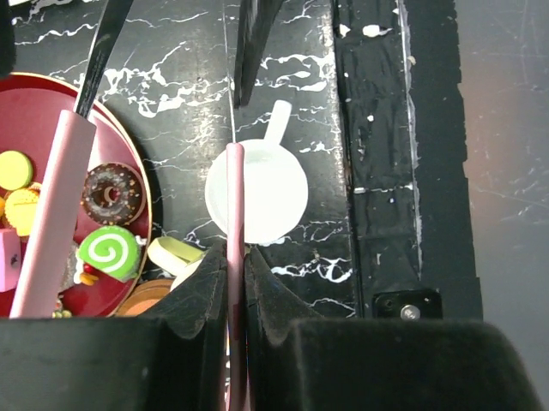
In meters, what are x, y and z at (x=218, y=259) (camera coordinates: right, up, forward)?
(-0.019, -0.018, 0.123)

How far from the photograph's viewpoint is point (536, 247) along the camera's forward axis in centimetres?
41.0

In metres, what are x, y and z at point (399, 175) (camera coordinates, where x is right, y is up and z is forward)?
(0.131, 0.031, 0.405)

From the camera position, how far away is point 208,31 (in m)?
0.394

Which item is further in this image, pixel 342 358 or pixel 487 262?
pixel 487 262

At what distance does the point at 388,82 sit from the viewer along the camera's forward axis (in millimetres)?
401

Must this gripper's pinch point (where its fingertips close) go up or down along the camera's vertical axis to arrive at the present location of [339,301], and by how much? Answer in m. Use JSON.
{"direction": "down", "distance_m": 0.086}

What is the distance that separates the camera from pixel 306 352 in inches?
1.25

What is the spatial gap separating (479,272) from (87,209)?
0.418 meters

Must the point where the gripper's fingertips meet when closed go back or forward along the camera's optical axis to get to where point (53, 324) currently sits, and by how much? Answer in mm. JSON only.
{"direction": "back", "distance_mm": 117}

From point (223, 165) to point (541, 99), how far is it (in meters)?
0.337

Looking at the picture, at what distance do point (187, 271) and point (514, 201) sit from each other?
0.344 metres

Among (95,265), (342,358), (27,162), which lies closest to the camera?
(342,358)

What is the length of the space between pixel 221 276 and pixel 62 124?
75 millimetres

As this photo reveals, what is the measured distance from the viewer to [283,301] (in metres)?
0.089

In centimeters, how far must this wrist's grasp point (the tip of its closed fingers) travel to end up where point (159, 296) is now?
25.5

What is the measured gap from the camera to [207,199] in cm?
31.4

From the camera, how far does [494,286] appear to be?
41.1 cm

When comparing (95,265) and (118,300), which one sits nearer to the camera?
(95,265)

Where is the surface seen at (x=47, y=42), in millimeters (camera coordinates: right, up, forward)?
(-254, 183, 392)

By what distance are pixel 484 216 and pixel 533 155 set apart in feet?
0.261

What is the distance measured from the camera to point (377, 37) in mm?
399

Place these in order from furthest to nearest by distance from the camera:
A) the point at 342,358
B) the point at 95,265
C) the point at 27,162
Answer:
the point at 27,162, the point at 95,265, the point at 342,358

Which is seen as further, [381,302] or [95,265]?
[381,302]

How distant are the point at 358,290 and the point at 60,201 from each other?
34.5cm

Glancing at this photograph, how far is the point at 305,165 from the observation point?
402 mm

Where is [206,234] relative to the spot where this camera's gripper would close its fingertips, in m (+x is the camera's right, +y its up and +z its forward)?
(-0.060, -0.013, 0.256)
